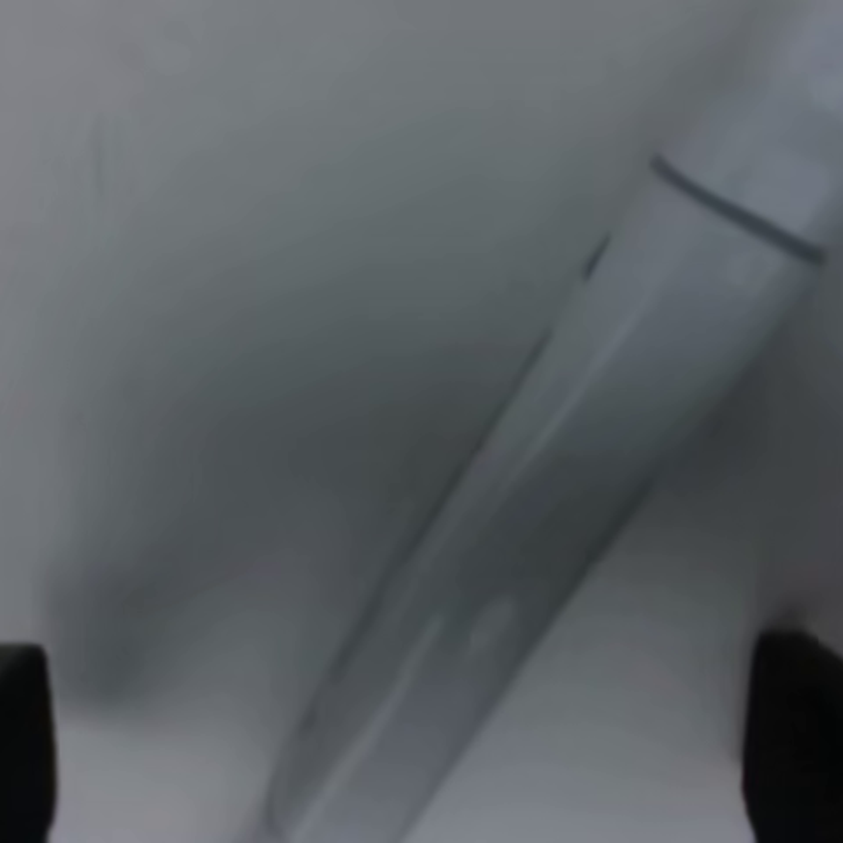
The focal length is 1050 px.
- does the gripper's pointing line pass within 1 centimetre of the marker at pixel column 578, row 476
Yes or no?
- no
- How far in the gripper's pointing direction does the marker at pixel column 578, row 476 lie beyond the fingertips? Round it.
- Approximately 1 centimetre.
